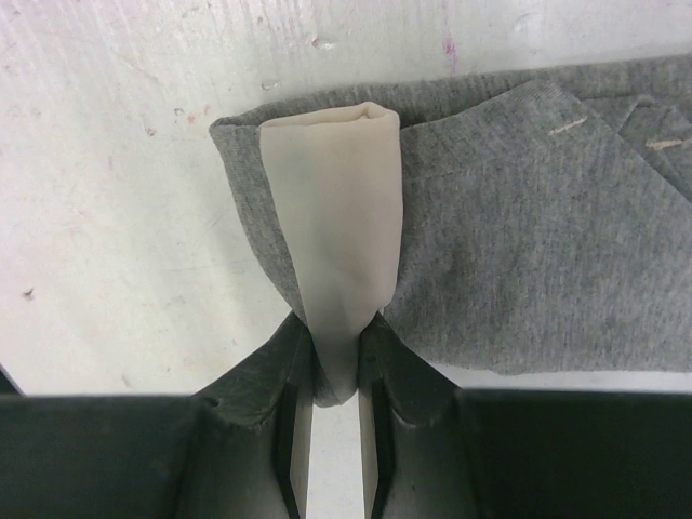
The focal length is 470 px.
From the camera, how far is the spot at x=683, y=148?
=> The spot at x=683, y=148 appears at a camera distance of 10.5 cm.
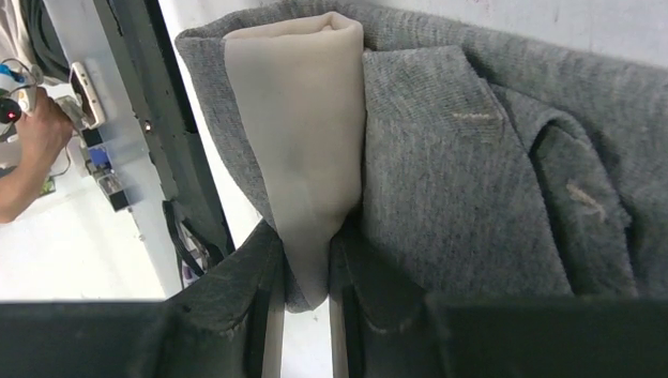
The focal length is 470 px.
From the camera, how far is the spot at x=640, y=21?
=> The spot at x=640, y=21 appears at a camera distance of 6.3 cm.
